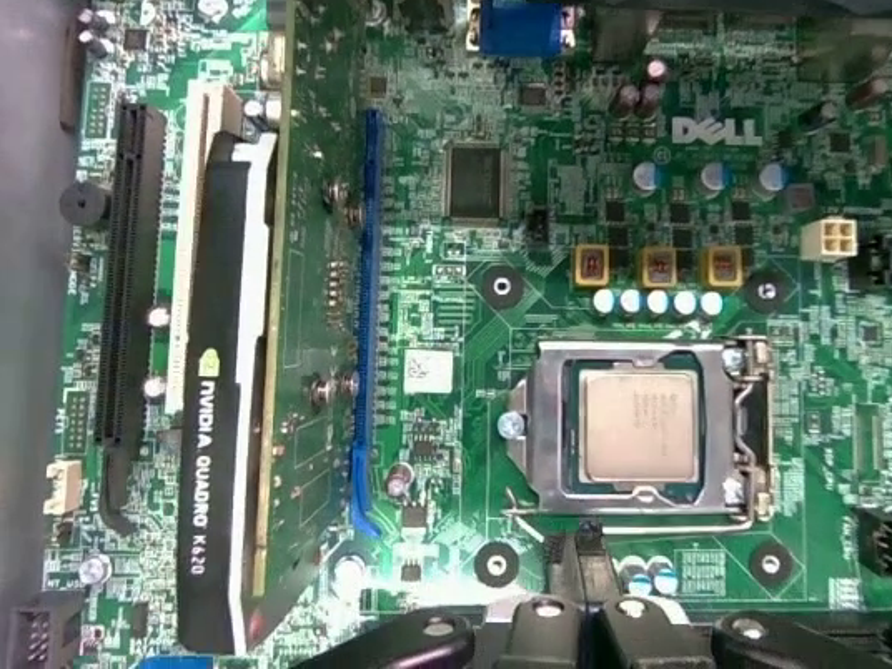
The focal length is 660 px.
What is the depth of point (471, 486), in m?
0.178
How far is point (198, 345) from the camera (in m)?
0.110
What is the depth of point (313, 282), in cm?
12.9
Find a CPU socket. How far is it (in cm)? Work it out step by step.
Location: (638, 430)
Opposite edges: (525, 428), (769, 428)
Span in pixels = 769 - 525 = 244 px
True span: about 6.8 cm
Distance = focal length * true span / span in pixels = 660 * 6.8 / 244 = 18.4 cm
